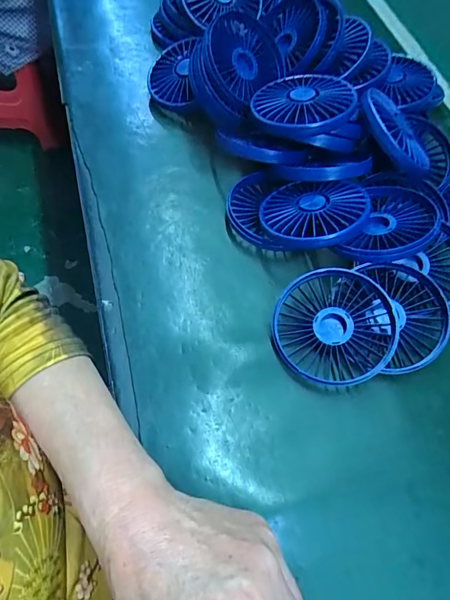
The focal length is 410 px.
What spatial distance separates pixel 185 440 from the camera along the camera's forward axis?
0.917 feet

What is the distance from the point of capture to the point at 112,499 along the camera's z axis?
196 mm

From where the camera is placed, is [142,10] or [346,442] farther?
[142,10]

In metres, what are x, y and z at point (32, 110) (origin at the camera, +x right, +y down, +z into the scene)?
(-0.548, -0.538, 1.166)

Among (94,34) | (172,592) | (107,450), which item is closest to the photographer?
(172,592)

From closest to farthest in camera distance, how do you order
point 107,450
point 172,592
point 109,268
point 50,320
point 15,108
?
point 172,592 → point 107,450 → point 50,320 → point 109,268 → point 15,108

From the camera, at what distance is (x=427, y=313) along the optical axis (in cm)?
32.5

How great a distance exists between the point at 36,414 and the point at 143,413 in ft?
0.25

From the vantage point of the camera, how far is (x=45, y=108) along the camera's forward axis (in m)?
1.15

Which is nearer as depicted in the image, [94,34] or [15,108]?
[94,34]

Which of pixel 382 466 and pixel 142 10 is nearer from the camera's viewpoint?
pixel 382 466

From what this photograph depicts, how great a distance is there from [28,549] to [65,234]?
1058 millimetres

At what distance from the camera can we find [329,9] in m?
0.42

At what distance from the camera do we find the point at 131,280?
33.6 cm

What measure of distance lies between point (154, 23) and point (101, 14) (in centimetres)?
6.4

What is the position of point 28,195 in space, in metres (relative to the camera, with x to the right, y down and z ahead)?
(-0.601, -0.318, 1.242)

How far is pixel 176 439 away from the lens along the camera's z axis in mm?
279

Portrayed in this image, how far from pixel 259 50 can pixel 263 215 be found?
179 millimetres

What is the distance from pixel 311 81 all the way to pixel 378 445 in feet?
1.03

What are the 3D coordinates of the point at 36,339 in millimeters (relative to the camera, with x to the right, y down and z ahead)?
(-123, 26, 261)

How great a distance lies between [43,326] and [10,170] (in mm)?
1183

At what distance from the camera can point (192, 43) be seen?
444 mm

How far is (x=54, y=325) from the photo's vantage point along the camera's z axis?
27.8cm
